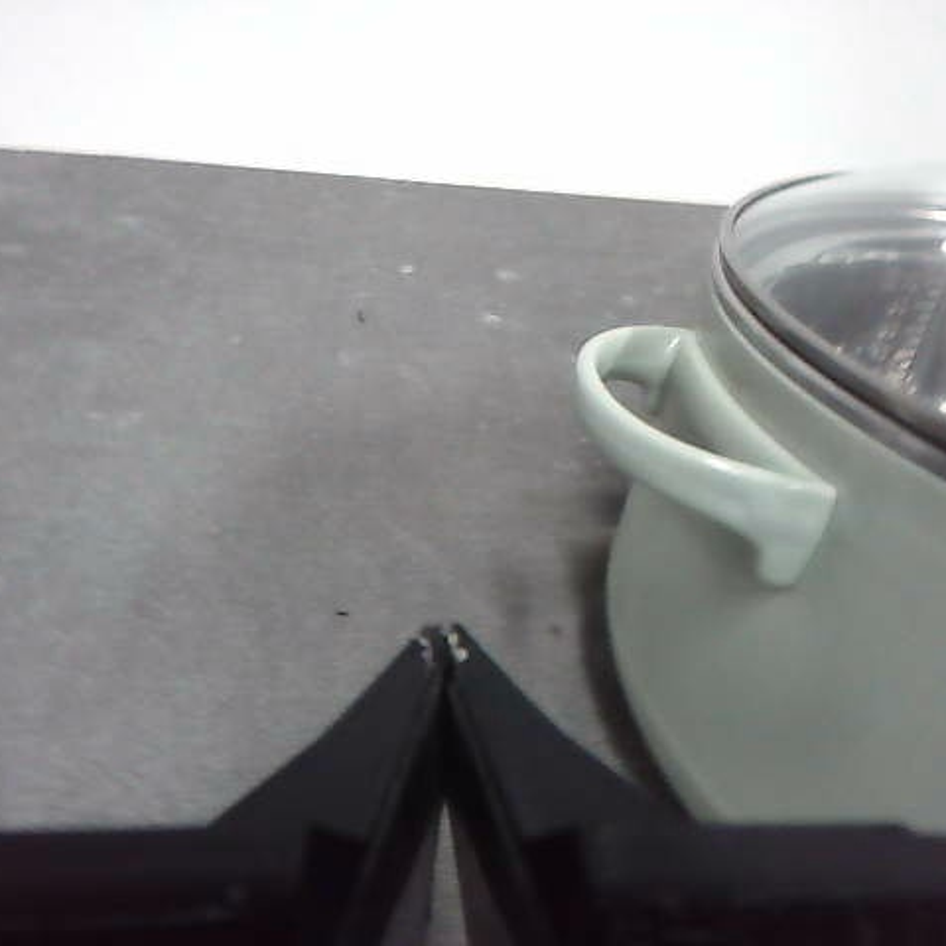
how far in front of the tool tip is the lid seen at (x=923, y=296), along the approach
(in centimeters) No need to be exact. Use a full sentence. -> The fingertips would draw even with the lid seen at (x=923, y=296) after a forward move of 19 cm.
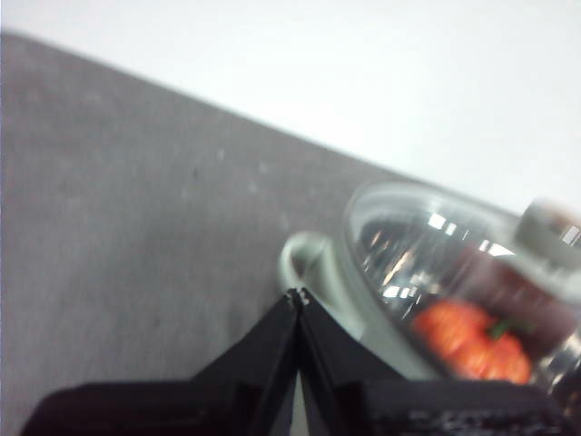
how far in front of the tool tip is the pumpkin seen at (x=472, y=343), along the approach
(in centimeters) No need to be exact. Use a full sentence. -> The fingertips would draw even with the pumpkin seen at (x=472, y=343) after a forward move of 12 cm.
